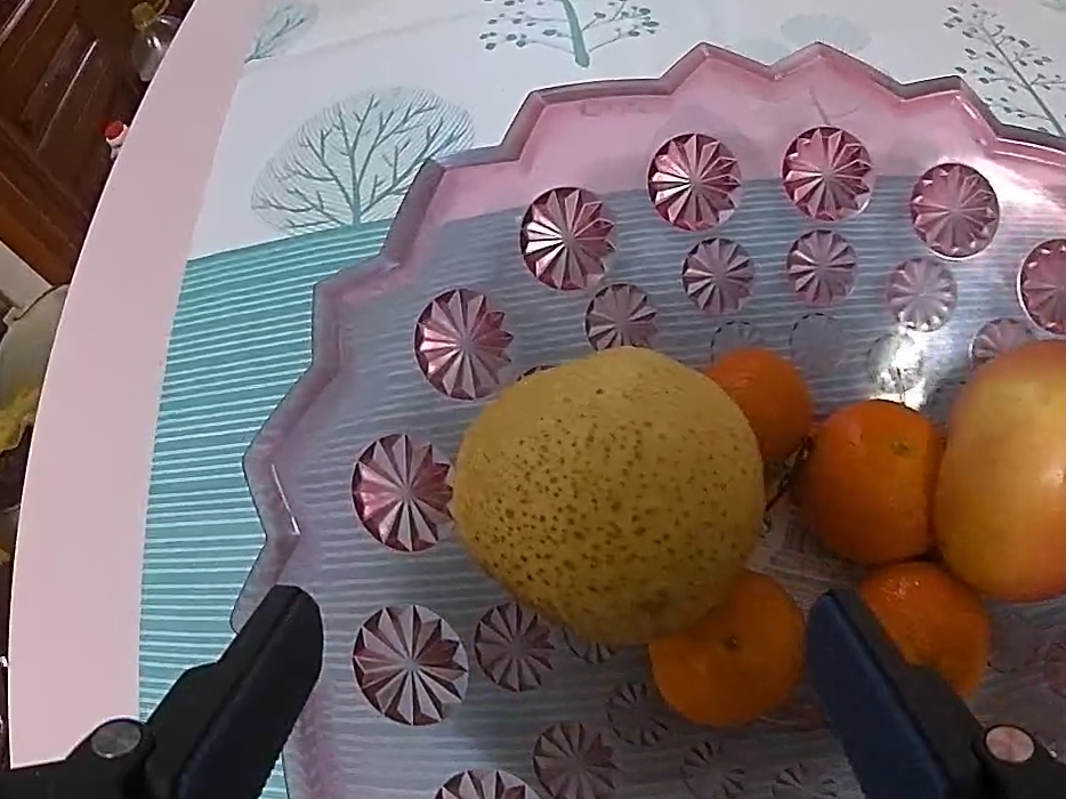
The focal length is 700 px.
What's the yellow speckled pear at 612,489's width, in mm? ~62mm.
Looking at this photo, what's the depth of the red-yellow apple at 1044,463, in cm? ~12.6cm.
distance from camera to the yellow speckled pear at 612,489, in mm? ~121mm.
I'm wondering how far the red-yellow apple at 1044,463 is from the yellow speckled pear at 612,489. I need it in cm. ~9.7cm.
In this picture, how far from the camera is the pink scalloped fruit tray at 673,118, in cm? ~19.3cm.
